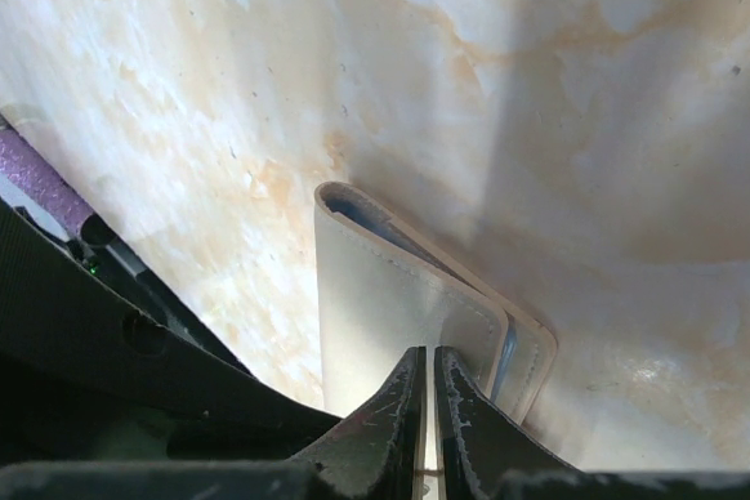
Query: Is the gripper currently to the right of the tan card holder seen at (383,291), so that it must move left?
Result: yes
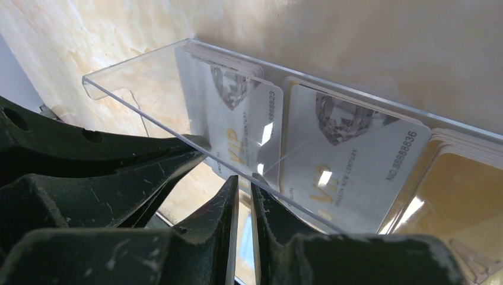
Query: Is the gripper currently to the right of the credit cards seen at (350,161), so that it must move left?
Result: no
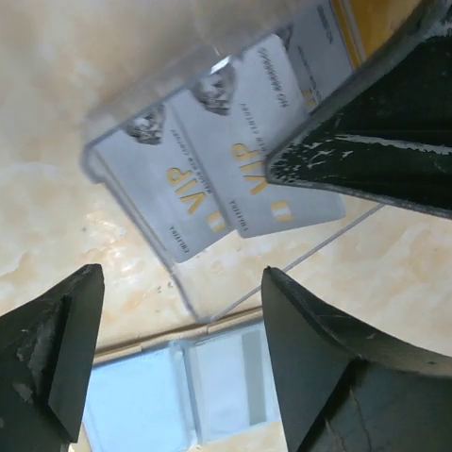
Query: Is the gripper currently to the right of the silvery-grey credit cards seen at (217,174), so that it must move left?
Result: no
